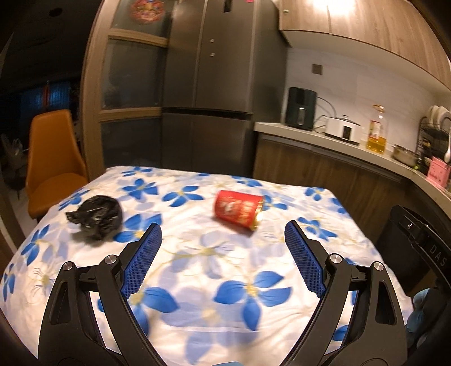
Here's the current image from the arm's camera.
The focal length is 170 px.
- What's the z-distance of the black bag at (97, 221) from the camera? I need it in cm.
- 19.1cm
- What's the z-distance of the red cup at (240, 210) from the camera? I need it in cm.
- 28.7cm
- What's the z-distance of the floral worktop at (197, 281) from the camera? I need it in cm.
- 19.2cm
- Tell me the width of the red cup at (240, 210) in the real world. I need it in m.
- 0.081m
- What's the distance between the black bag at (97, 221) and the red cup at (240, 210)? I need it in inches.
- 9.0in
